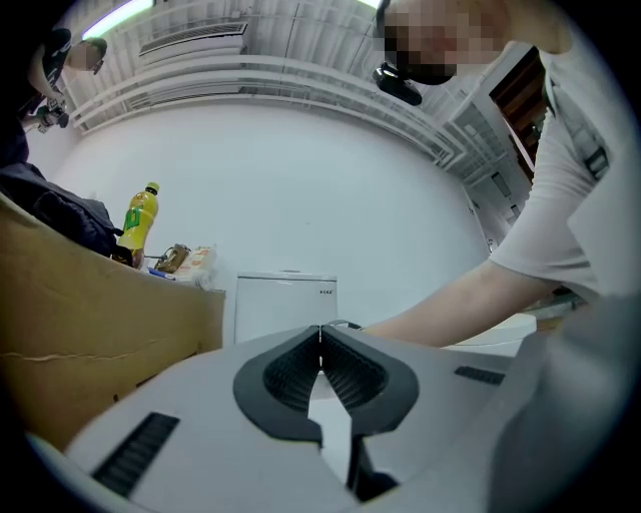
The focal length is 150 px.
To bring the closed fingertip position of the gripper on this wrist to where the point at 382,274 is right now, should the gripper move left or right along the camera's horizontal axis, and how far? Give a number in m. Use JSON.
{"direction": "right", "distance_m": 0.379}

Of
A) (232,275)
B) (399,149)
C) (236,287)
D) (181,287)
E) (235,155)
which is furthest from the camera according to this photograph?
(399,149)

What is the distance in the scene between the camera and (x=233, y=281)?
25.45 inches

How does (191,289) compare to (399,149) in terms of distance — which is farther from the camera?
(399,149)

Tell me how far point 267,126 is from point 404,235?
1.436 metres

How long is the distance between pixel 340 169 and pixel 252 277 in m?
1.004

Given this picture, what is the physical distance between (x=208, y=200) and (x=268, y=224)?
38.9cm

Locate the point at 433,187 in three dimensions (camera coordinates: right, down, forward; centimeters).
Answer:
(135.0, -80.3, 146.0)

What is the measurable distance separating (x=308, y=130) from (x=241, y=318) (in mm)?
1502

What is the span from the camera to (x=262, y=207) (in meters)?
0.794

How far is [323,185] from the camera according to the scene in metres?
0.959

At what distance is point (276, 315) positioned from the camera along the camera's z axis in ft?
1.516

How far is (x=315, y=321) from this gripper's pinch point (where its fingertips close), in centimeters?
41.6

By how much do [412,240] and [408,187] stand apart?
0.594m

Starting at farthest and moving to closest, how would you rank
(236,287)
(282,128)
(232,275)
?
(282,128)
(232,275)
(236,287)

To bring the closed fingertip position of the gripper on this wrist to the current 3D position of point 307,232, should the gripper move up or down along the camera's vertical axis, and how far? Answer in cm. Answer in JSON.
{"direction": "up", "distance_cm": 17.7}

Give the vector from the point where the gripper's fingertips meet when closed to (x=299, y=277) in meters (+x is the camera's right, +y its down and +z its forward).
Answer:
(-0.076, 0.023, 0.411)

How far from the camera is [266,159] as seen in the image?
2.969 feet

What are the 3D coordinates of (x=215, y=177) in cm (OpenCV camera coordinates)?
(-63.9, -47.9, 76.6)

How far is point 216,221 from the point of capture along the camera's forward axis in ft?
2.296

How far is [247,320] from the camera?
17.15 inches

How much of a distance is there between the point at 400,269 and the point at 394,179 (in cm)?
85.5

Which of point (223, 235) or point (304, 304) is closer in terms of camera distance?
point (304, 304)

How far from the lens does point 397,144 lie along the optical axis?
60.46 inches

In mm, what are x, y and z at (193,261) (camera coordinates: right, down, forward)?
(-474, 22, 475)

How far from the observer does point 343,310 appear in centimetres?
75.6

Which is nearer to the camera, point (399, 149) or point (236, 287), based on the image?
point (236, 287)
